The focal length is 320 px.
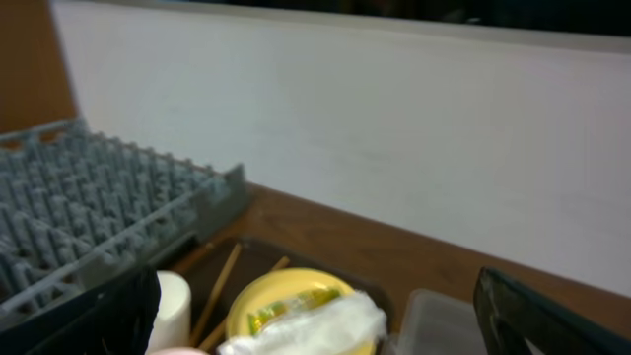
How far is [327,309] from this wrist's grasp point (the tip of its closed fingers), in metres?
0.349

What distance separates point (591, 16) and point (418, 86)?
23.6cm

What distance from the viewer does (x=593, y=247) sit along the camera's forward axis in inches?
20.32

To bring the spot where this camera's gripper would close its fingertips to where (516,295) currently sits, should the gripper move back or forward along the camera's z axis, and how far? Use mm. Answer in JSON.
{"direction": "back", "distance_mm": 17}

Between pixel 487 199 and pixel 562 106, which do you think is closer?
pixel 562 106

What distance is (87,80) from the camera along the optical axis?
88.0cm

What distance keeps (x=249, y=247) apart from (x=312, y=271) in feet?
0.430

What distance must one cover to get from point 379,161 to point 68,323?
585 mm

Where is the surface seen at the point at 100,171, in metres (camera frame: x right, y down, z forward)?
(-0.455, -0.011, 0.680)

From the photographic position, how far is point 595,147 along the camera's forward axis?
18.33 inches

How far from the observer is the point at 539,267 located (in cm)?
56.3

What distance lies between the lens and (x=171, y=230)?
1.583 ft

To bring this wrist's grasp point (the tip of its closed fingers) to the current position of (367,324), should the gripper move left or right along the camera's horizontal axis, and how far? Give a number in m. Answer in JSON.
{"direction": "right", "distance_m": 0.068}

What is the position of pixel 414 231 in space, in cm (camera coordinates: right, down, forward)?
(20.4, 11.0, 63.9)

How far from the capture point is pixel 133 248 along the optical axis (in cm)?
42.8

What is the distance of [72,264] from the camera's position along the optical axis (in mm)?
359

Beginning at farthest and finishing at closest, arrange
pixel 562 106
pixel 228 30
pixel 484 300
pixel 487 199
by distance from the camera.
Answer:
pixel 228 30 > pixel 487 199 > pixel 562 106 > pixel 484 300

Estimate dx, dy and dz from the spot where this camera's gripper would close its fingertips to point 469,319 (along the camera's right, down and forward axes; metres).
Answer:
(0.170, 0.120, 0.248)

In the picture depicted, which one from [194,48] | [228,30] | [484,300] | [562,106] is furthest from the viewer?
[194,48]

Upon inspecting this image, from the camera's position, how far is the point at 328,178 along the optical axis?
0.677 metres

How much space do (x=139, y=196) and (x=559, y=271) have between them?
79.4 cm

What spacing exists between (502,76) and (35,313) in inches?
26.30

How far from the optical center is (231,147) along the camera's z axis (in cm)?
75.7

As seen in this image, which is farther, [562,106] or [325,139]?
[325,139]

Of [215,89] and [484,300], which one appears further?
[215,89]

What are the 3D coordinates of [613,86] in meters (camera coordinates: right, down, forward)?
(0.411, -0.122, 0.432)

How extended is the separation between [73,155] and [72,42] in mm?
349
